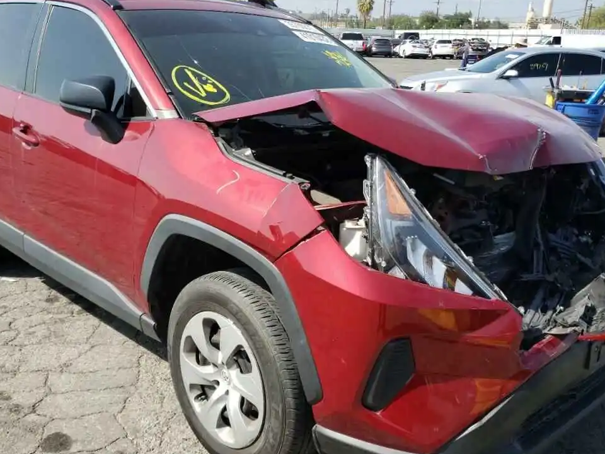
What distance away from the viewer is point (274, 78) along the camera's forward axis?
131 inches

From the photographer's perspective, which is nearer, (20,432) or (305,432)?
(305,432)

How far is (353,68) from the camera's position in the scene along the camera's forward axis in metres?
3.87

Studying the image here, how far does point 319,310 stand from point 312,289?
2.8 inches

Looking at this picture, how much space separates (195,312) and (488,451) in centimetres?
118

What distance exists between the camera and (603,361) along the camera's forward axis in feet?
8.18

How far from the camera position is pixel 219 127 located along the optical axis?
265cm

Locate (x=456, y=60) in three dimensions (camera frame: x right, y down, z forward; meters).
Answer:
(9.64, -10.37, 40.98)

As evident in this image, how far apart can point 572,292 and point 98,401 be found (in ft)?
7.23

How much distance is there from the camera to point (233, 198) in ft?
7.68

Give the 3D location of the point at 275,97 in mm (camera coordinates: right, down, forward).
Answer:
(-107, -514, 2583)

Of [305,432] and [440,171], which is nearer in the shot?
[305,432]

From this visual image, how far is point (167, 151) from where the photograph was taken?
8.72 feet

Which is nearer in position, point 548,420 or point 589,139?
point 548,420

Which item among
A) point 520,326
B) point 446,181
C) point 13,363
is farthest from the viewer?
point 13,363

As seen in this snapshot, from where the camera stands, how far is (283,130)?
3.00m

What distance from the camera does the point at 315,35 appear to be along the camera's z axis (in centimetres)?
400

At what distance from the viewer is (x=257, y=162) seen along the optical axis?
7.93 ft

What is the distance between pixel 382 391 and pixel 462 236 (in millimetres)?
919

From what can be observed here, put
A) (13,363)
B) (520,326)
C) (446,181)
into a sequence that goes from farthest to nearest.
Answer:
(13,363) → (446,181) → (520,326)

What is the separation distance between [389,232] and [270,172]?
512 mm

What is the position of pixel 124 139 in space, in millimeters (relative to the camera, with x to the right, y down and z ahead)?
(-787, -388, 2854)

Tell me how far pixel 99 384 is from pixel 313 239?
170cm
